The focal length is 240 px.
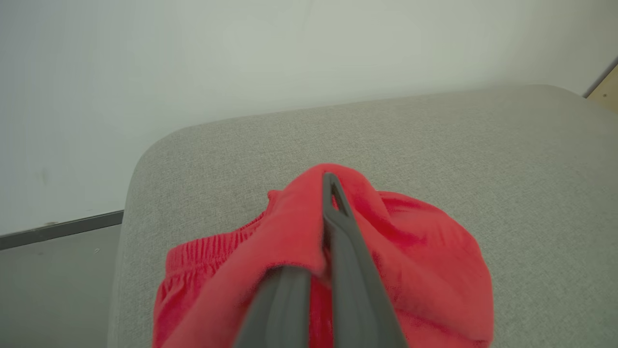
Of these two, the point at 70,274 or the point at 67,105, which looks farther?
the point at 70,274

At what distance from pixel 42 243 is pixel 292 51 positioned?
655 millimetres

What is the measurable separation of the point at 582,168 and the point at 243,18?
0.46 metres

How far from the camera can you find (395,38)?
0.41 metres

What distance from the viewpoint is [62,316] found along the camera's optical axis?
408mm

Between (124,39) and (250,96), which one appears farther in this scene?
(250,96)

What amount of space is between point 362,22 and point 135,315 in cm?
45.3

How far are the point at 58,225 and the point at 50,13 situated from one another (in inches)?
17.27

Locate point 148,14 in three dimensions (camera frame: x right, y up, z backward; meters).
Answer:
(-0.216, 0.210, -0.309)

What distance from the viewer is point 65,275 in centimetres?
45.1

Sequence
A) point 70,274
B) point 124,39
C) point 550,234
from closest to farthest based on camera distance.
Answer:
1. point 550,234
2. point 124,39
3. point 70,274

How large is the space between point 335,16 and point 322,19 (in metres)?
0.02

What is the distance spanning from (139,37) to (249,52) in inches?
6.03

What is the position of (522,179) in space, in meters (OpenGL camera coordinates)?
(0.211, -0.008, -0.234)

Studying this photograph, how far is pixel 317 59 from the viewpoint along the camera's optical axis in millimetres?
415

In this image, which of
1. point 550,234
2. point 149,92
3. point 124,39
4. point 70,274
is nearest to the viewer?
point 550,234

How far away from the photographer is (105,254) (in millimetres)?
487

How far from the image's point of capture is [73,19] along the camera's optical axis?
290mm

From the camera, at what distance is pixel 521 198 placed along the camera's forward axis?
0.712 feet

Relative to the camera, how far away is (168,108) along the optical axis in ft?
1.35

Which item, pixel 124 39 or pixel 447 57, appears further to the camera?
pixel 447 57

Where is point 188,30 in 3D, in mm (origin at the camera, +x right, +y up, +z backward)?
(-174, 202, -338)

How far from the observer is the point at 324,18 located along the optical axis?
1.211ft
